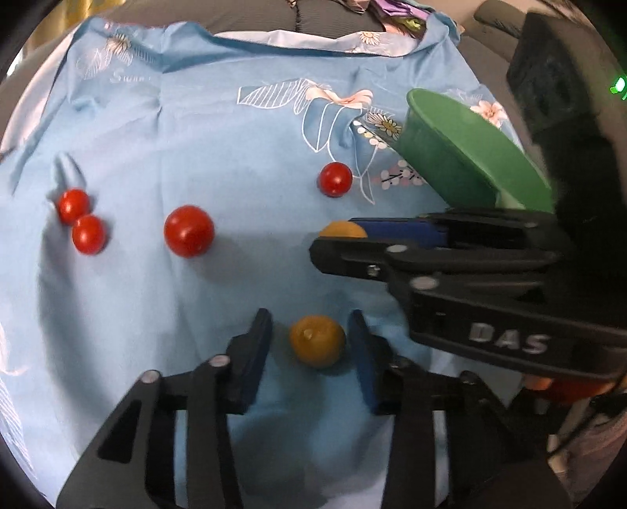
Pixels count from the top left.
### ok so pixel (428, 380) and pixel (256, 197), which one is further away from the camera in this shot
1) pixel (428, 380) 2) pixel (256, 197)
2

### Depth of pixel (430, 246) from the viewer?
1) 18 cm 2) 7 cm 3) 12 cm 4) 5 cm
3

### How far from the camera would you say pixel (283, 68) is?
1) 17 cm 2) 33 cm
2

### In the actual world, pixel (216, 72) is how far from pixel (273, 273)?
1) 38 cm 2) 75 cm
1

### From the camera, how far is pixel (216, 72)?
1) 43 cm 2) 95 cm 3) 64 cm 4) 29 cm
4

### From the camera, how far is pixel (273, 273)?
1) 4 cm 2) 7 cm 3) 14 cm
3

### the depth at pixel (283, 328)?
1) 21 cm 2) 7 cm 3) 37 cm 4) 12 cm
4

